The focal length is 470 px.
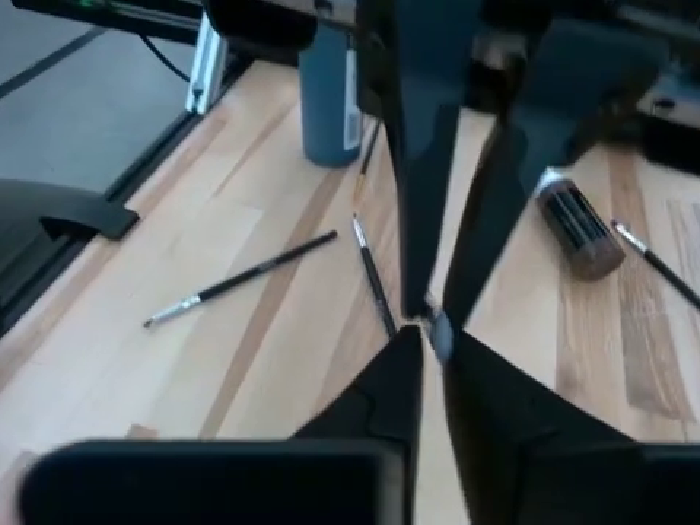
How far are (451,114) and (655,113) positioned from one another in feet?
0.220

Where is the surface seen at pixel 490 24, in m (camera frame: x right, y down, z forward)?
(0.039, -0.065, 0.127)

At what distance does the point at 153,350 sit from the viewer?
286mm

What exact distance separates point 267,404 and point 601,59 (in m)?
0.229

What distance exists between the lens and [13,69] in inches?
78.70

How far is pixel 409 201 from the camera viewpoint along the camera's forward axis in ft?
0.372

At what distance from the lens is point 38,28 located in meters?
2.217

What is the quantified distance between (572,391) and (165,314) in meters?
0.252

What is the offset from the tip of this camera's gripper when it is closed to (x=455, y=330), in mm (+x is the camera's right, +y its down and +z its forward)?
(4, -4, -7)

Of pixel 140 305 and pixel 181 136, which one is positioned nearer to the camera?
pixel 140 305

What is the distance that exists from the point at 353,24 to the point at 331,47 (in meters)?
0.200

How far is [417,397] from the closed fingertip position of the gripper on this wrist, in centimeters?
3.7

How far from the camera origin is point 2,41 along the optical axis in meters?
2.126

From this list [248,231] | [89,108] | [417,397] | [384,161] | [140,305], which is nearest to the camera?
[417,397]

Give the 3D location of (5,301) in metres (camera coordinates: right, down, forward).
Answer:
(-0.209, 0.024, 0.305)

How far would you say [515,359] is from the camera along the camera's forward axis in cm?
28.7

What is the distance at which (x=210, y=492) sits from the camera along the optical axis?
3.6 centimetres

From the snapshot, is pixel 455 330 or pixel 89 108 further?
pixel 89 108

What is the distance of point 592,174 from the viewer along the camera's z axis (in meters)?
0.407

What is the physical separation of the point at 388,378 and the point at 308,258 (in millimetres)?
261

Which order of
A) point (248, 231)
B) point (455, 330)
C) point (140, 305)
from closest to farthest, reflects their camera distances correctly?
point (455, 330), point (140, 305), point (248, 231)

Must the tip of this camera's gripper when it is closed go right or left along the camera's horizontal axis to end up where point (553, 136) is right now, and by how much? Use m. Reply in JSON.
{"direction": "right", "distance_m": 0.030}

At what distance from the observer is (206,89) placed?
1.443 ft

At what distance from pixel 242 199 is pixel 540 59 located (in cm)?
29.2

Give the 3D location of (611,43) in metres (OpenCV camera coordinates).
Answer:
(0.059, -0.050, 0.102)

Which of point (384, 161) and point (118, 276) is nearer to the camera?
point (118, 276)

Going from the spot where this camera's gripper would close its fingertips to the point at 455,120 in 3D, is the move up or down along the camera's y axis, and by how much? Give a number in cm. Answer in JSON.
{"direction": "up", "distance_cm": 5.3}
